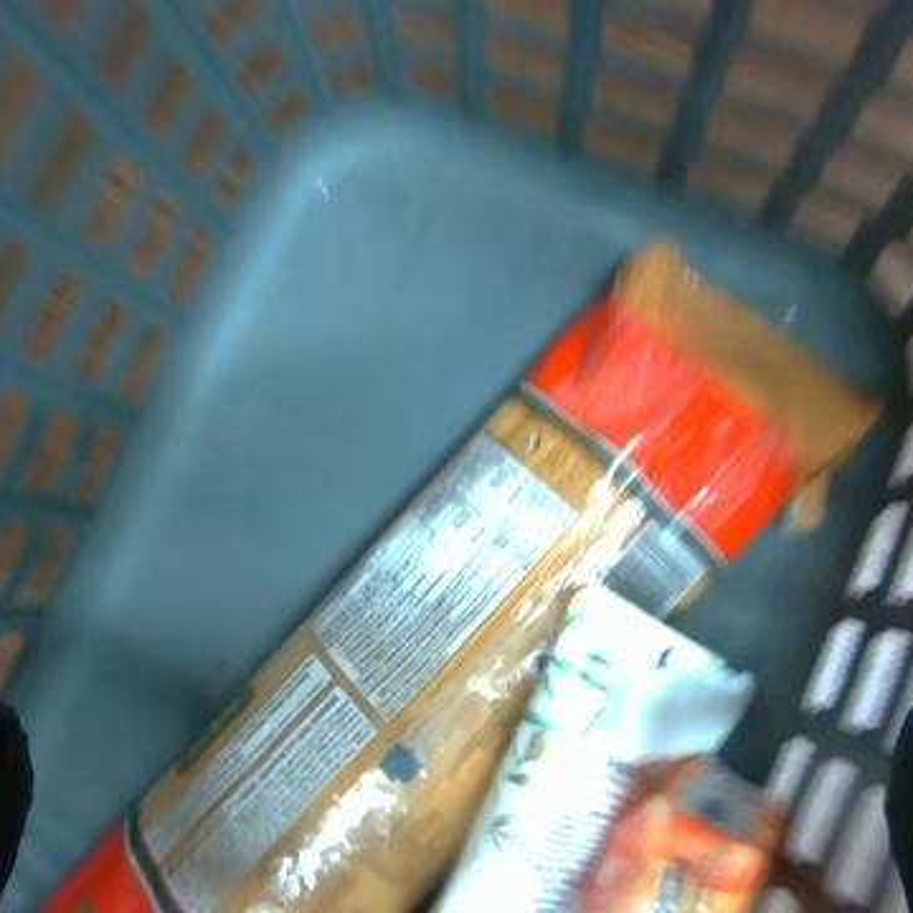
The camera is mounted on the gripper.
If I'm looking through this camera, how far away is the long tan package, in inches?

Roughly 9.4 in from the viewpoint.

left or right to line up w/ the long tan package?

My answer: right.

